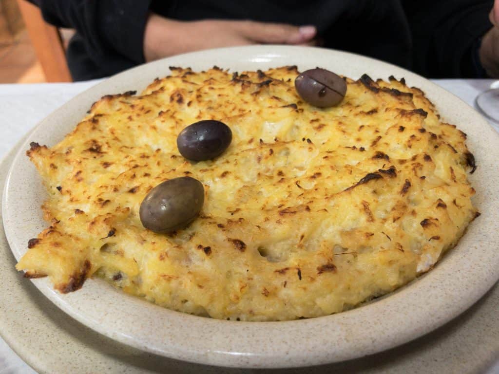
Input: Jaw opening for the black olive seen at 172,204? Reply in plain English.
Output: To fit around the black olive seen at 172,204, the fingers should spread 0.017 m.
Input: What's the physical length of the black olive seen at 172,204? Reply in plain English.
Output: The overall length of the black olive seen at 172,204 works out to 0.024 m.
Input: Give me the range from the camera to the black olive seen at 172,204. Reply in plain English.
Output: In camera coordinates, the black olive seen at 172,204 has a depth of 0.228 m.
